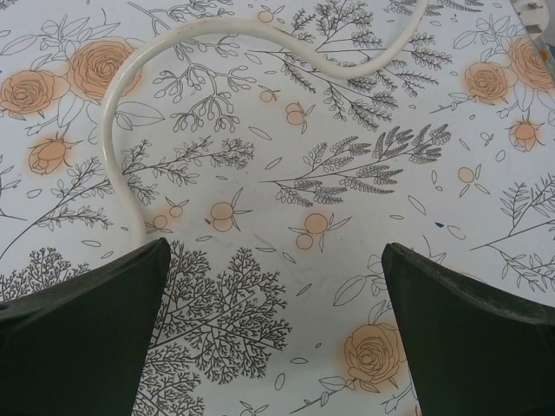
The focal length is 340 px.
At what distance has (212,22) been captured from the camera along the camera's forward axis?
0.196 metres

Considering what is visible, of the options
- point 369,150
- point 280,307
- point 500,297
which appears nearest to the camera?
point 500,297

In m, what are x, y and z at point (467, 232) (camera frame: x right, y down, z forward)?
(0.100, 0.014, 0.180)

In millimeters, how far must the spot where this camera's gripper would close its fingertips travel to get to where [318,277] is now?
32

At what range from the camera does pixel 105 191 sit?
17.0 centimetres

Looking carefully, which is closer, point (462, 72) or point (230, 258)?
point (230, 258)

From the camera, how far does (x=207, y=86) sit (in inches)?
7.47

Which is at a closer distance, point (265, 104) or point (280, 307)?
point (280, 307)

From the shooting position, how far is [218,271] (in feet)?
0.538

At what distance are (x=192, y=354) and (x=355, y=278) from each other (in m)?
0.084

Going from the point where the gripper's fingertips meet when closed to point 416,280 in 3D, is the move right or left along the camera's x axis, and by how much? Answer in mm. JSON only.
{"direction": "right", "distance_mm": 47}

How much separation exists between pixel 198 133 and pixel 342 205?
85 millimetres

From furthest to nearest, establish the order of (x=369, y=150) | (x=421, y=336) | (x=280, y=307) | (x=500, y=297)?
1. (x=369, y=150)
2. (x=280, y=307)
3. (x=421, y=336)
4. (x=500, y=297)

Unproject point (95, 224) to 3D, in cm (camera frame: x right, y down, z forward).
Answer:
(-8.9, 0.9, 16.5)

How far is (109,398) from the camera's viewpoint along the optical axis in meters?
0.099

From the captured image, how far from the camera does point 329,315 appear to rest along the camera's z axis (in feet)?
0.535

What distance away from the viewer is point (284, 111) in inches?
7.46

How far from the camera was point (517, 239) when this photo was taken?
0.181m

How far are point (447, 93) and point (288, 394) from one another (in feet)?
0.614

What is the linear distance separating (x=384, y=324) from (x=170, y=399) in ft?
0.340

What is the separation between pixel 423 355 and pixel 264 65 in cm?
16.6

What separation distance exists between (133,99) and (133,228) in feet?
0.235

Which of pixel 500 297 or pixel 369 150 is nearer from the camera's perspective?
pixel 500 297

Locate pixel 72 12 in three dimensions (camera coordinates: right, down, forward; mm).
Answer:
(-119, -112, 195)

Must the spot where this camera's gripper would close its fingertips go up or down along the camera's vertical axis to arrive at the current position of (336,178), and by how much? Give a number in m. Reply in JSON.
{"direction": "up", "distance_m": 0.034}

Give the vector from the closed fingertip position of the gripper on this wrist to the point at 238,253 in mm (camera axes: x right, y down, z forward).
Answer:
(-18, 4, 18)

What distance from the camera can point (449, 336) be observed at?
91 millimetres
